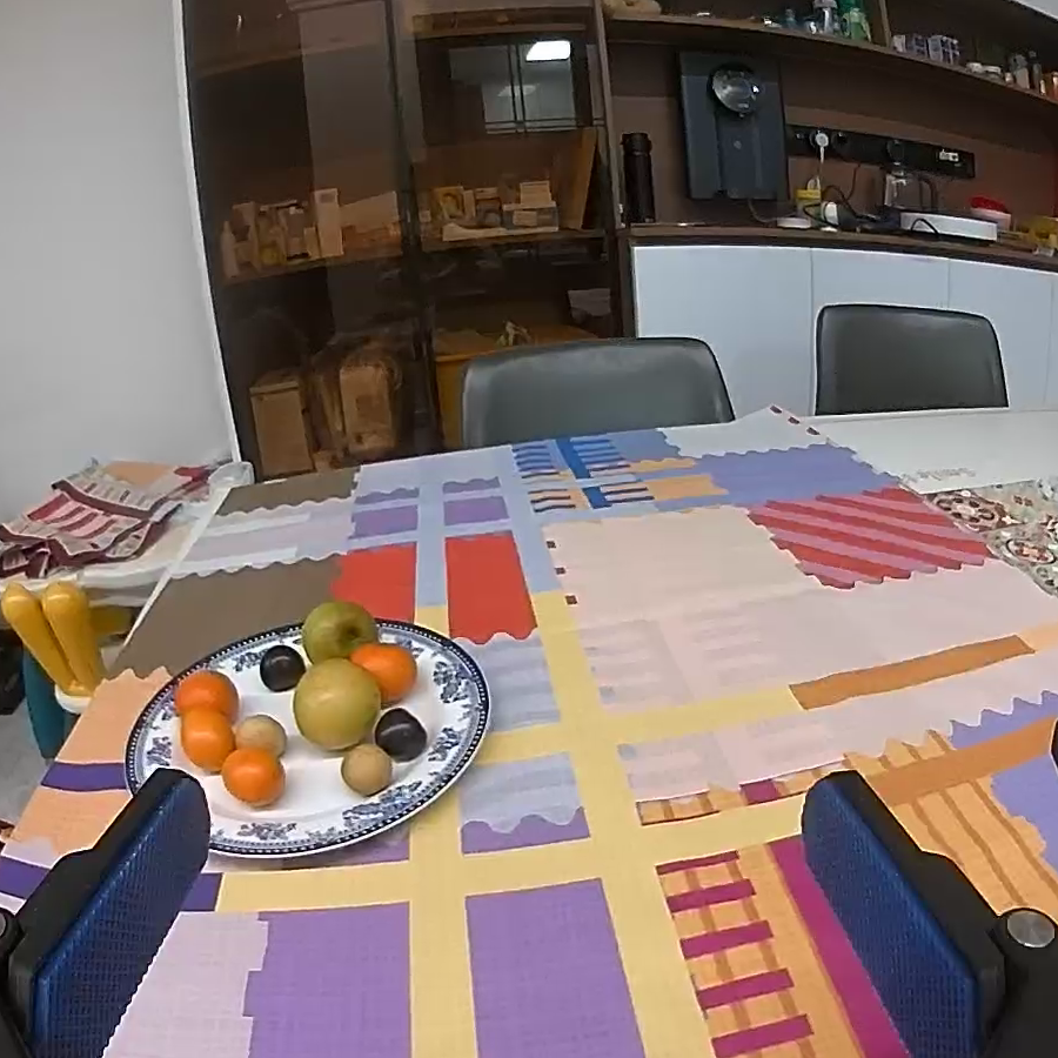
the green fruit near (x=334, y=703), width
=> 4.5 centimeters
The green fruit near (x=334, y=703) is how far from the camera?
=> 37.0 centimeters
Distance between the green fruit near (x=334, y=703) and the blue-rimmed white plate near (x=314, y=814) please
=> 6.0 centimeters
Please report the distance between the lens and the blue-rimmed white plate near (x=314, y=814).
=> 34.3 centimeters
